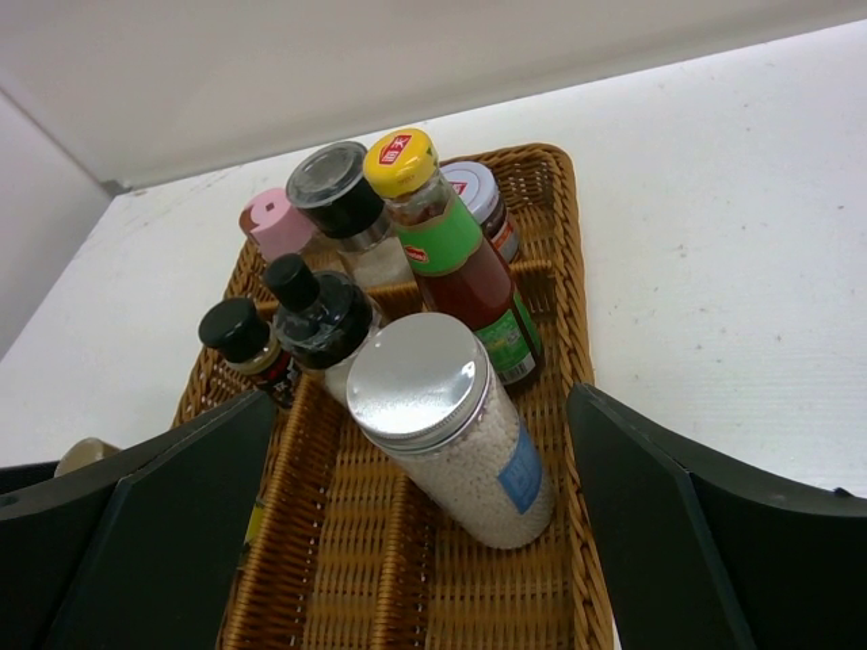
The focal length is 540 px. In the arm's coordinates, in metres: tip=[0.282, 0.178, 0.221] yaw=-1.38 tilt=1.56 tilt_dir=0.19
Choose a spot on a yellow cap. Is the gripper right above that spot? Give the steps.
Yellow cap: pixel (401, 161)
Spot straight below the gripper: (557, 573)
Error right in the picture: about -0.008 m
Error up in the picture: about 0.121 m
Picture right, in the arm's axes = (cos(yaw), sin(yaw)) = (cos(-1.38), sin(-1.38)) = (0.190, -0.982)
Picture up, in the arm's axes = (-sin(yaw), cos(yaw)) = (0.982, 0.190)
Move = error right * picture right + error up * picture up = -0.008 * (0.190, -0.982) + 0.121 * (0.982, 0.190) = (0.117, 0.031) m
Goal = tip + move = (0.282, 0.178) + (0.117, 0.031) = (0.399, 0.209) m
Distance to move = sqrt(0.117^2 + 0.031^2) = 0.121 m
Lined up (within 0.02 m)? 0.121 >= 0.02, so no
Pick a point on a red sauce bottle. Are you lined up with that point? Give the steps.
Red sauce bottle: pixel (465, 280)
Spot straight below the gripper: (557, 573)
Error right in the picture: about -0.005 m
Error up in the picture: about 0.113 m
Picture right, in the arm's axes = (cos(yaw), sin(yaw)) = (cos(-1.38), sin(-1.38)) = (0.190, -0.982)
Picture up, in the arm's axes = (-sin(yaw), cos(yaw)) = (0.982, 0.190)
Move = error right * picture right + error up * picture up = -0.005 * (0.190, -0.982) + 0.113 * (0.982, 0.190) = (0.110, 0.026) m
Goal = tip + move = (0.282, 0.178) + (0.110, 0.026) = (0.392, 0.204) m
Distance to move = sqrt(0.110^2 + 0.026^2) = 0.113 m
Lined up (within 0.02 m)? 0.113 >= 0.02, so no
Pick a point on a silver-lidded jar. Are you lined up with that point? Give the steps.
Silver-lidded jar: pixel (426, 393)
Spot straight below the gripper: (557, 573)
Error right in the picture: about -0.014 m
Error up in the picture: about 0.031 m
Picture right, in the arm's axes = (cos(yaw), sin(yaw)) = (cos(-1.38), sin(-1.38)) = (0.190, -0.982)
Picture up, in the arm's axes = (-sin(yaw), cos(yaw)) = (0.982, 0.190)
Move = error right * picture right + error up * picture up = -0.014 * (0.190, -0.982) + 0.031 * (0.982, 0.190) = (0.028, 0.020) m
Goal = tip + move = (0.282, 0.178) + (0.028, 0.020) = (0.310, 0.198) m
Distance to move = sqrt(0.028^2 + 0.020^2) = 0.034 m
Lined up (within 0.02 m)? 0.034 >= 0.02, so no
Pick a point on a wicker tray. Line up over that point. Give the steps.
Wicker tray: pixel (359, 565)
Spot straight below the gripper: (557, 573)
Error right in the picture: about -0.121 m
Error up in the picture: about 0.017 m
Picture right, in the arm's axes = (cos(yaw), sin(yaw)) = (cos(-1.38), sin(-1.38)) = (0.190, -0.982)
Picture up, in the arm's axes = (-sin(yaw), cos(yaw)) = (0.982, 0.190)
Move = error right * picture right + error up * picture up = -0.121 * (0.190, -0.982) + 0.017 * (0.982, 0.190) = (-0.006, 0.122) m
Goal = tip + move = (0.282, 0.178) + (-0.006, 0.122) = (0.276, 0.300) m
Distance to move = sqrt((-0.006)^2 + 0.122^2) = 0.122 m
Lined up before moving (within 0.02 m)? 0.122 >= 0.02, so no
